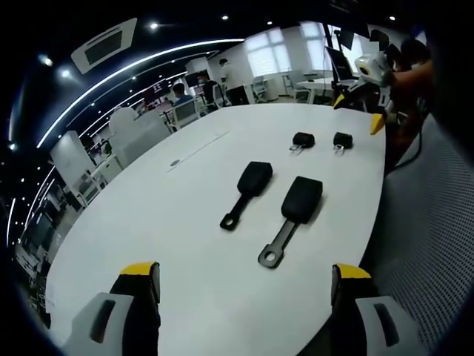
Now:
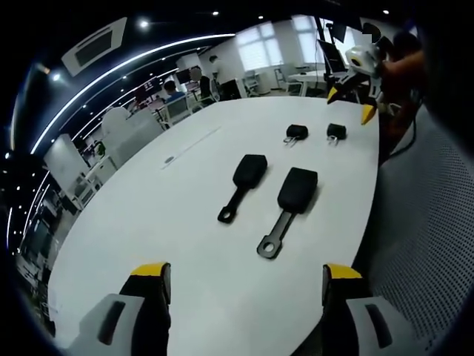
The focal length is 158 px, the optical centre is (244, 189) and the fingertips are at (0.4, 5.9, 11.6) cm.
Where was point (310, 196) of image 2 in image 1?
[315, 206]
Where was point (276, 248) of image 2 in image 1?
[278, 258]
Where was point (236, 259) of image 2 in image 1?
[237, 266]
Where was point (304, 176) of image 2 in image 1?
[309, 185]
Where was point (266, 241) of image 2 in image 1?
[268, 250]
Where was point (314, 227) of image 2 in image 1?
[317, 237]
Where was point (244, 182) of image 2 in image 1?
[249, 189]
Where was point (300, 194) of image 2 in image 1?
[305, 204]
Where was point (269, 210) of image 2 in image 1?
[272, 218]
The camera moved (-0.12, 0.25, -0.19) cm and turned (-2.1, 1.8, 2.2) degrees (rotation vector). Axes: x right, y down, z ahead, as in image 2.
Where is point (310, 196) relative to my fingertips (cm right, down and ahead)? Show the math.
Same point in image 1: (315, 206)
Lens distortion: small
Without the rotation = (315, 206) rotated by (2.1, -1.8, -2.2) degrees = (309, 197)
Disparity in x = 309 − 310 = -1 px, too small to triangulate
Estimated depth ≈ 22.7 cm
Right of the camera ≈ 10.2 cm
Down from the camera ≈ 1.2 cm
Offset = (right, down, depth) − fingertips = (10.2, 1.2, 22.7) − (0.4, 5.9, 11.6) = (9.8, -4.7, 11.1) cm
If I closed now, would that point be between the fingertips? no
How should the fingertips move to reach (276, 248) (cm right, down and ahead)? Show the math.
Same point in image 1: (278, 258)
Lens distortion: small
Without the rotation = (278, 258) rotated by (2.1, -1.8, -2.2) degrees = (275, 250)
Disparity in y = 250 − 248 = 2 px, too small to triangulate
Estimated depth ≈ 19.8 cm
Right of the camera ≈ 4.3 cm
Down from the camera ≈ 8.0 cm
Offset = (right, down, depth) − fingertips = (4.3, 8.0, 19.8) − (0.4, 5.9, 11.6) = (3.9, 2.1, 8.2) cm
If I closed now, would that point be between the fingertips? no
